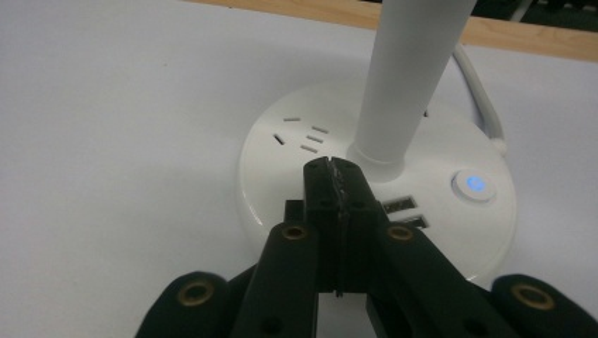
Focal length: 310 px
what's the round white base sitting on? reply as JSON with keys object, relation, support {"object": "round white base", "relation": "on", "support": "white surface"}
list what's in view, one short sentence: A black gripper, a round white base with a post, sockets and a lit button, a pale cord, and a white surface with a wooden edge.
Estimate depth: the stem seen at (405, 78). Give it in m. No need to be exact. Reply in plain English. The stem seen at (405, 78) appears at a camera distance of 0.09 m.
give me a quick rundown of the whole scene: The wrist camera looks down past a black gripper with its jaws together. Beyond it is a white device with a round base, an upright post, socket slots, two port openings and a glowing blue button. It stands on a white surface with a wood-coloured strip along the far side.
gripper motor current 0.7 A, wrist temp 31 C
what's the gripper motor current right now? The gripper motor current is 0.7 A.
